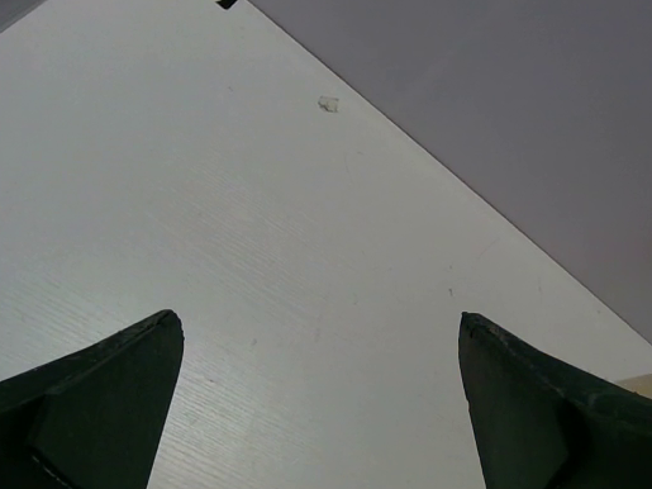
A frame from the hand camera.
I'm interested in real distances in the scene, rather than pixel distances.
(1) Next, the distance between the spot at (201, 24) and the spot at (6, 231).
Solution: They're about 0.304 m apart.
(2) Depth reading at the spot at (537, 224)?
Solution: It's roughly 0.683 m from the lens.
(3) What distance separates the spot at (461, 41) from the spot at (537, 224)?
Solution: Somewhere around 0.281 m.
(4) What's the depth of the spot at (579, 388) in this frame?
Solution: 0.085 m from the camera.
